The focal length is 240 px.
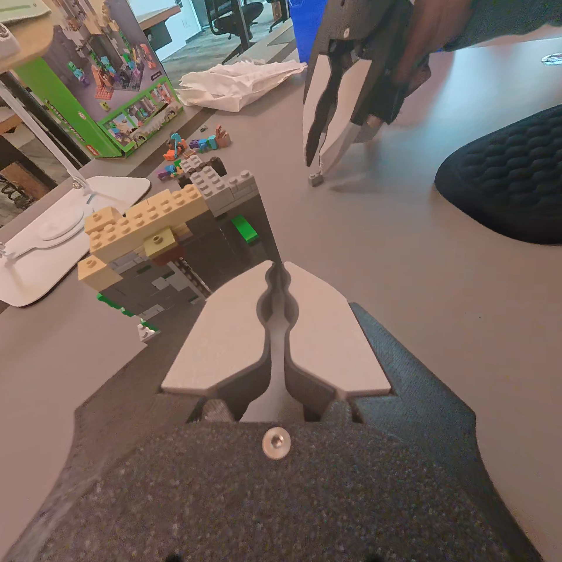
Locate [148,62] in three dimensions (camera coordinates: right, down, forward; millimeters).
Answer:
(-244, -403, 435)

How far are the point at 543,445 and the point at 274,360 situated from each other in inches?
5.80

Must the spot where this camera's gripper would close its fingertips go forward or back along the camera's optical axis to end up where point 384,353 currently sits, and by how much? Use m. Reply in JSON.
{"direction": "back", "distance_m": 0.069}

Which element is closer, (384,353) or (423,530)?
(423,530)

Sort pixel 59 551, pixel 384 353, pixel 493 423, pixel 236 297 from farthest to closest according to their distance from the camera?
pixel 493 423 → pixel 236 297 → pixel 384 353 → pixel 59 551

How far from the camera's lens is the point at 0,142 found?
3.495 ft

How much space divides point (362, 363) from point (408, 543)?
0.124 ft

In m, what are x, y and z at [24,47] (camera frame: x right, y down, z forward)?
(-0.268, -0.243, 0.246)

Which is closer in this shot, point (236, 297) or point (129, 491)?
point (129, 491)

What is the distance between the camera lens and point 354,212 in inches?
9.17

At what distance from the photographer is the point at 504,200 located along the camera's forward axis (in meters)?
0.182

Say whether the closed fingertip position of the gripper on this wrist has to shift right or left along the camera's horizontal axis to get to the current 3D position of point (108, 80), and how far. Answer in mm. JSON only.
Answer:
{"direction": "left", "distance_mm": 280}

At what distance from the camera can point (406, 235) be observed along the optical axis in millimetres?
205

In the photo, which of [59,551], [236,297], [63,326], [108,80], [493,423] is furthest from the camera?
[108,80]

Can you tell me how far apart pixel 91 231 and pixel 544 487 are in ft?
0.855

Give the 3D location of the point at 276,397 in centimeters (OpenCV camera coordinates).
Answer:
(-0.3, 7.7, 15.5)

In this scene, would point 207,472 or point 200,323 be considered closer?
point 207,472

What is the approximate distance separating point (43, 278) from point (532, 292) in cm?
45.8

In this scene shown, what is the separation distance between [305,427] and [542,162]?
0.921 ft

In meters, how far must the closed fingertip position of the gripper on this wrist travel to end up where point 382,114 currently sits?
0.183

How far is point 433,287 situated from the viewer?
0.174 m

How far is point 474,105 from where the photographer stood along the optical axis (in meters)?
0.290

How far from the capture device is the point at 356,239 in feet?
0.701

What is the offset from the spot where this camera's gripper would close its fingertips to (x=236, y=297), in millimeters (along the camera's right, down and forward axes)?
(-17, 16, -47)

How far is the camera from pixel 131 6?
3730 mm

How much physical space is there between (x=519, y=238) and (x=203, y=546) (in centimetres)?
25.0

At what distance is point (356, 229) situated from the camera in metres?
0.220
